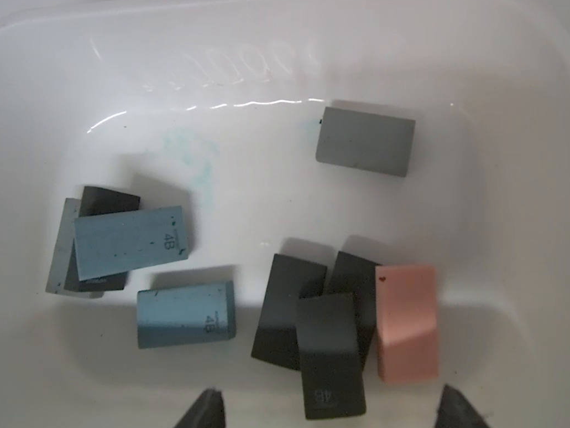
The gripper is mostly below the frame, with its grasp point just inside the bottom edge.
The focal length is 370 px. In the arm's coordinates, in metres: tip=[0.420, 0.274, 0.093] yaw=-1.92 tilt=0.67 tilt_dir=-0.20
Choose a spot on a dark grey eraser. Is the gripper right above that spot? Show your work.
Dark grey eraser: pixel (331, 369)
Going straight down, the gripper lands at: (347, 358)
Error right in the picture: about -0.006 m
Error up in the picture: about -0.004 m
Picture right, in the arm's axes = (cos(yaw), sin(yaw)) = (cos(-1.92), sin(-1.92)) = (-0.342, -0.940)
Picture up, in the arm's axes = (-sin(yaw), cos(yaw)) = (0.940, -0.342)
Move = error right * picture right + error up * picture up = -0.006 * (-0.342, -0.940) + (-0.004) * (0.940, -0.342) = (-0.002, 0.007) m
Goal = tip + move = (0.420, 0.274) + (-0.002, 0.007) = (0.418, 0.281) m
Length of the move = sqrt((-0.002)^2 + 0.007^2) = 0.007 m
Lined up (within 0.02 m)? 0.007 < 0.02, so yes
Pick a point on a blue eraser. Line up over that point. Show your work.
Blue eraser: pixel (184, 316)
Going straight down, the gripper lands at: (347, 358)
Error right in the picture: about -0.076 m
Error up in the picture: about 0.014 m
Picture right, in the arm's axes = (cos(yaw), sin(yaw)) = (cos(-1.92), sin(-1.92)) = (-0.342, -0.940)
Picture up, in the arm's axes = (-sin(yaw), cos(yaw)) = (0.940, -0.342)
Move = error right * picture right + error up * picture up = -0.076 * (-0.342, -0.940) + 0.014 * (0.940, -0.342) = (0.039, 0.067) m
Goal = tip + move = (0.420, 0.274) + (0.039, 0.067) = (0.459, 0.341) m
Length of the move = sqrt(0.039^2 + 0.067^2) = 0.078 m
Already lined up (within 0.02 m)? 0.078 >= 0.02, so no
